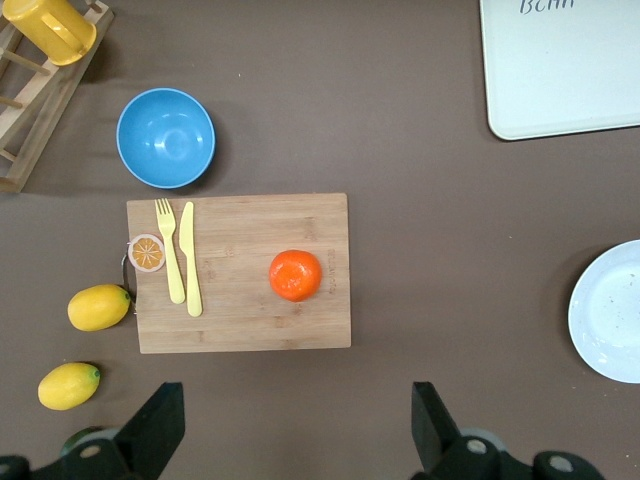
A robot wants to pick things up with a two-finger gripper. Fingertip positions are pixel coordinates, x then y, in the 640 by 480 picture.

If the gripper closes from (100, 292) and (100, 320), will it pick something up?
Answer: No

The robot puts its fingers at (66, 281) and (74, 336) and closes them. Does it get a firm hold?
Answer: No

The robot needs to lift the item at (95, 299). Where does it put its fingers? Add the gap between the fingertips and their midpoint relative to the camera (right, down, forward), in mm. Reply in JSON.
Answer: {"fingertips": [[89, 280], [116, 330]], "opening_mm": 85, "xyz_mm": [-329, 92, 576]}

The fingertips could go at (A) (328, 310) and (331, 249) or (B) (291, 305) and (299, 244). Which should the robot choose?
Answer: B

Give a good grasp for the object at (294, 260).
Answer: [[265, 263], [325, 285]]

